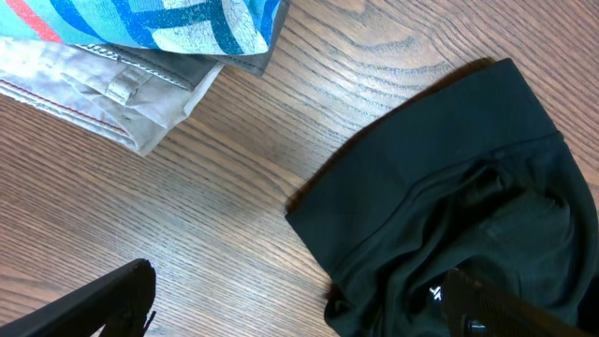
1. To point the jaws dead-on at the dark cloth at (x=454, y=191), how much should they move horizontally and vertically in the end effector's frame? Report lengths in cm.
You'd move 11.0 cm to the right and 3.7 cm down.
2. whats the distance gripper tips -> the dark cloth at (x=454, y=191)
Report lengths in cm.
About 16.5 cm straight-line.
